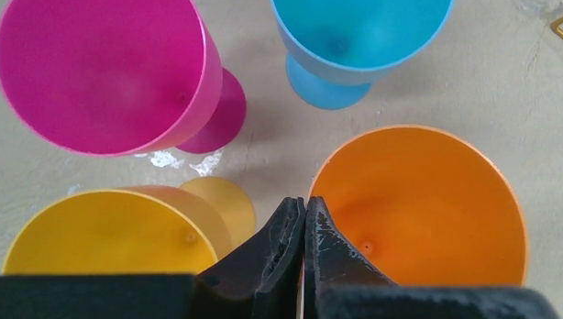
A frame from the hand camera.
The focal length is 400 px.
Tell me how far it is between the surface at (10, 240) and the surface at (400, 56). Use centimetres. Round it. Just about 33 cm.
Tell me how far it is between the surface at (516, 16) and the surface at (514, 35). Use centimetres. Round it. Just about 2 cm.
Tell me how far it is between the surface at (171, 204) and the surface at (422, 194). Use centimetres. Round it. Just about 11 cm.
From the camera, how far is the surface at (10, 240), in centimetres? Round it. 33 cm, roughly.
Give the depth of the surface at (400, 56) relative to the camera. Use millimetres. Roughly 188 mm.
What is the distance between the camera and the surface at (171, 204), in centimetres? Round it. Maybe 16 cm.
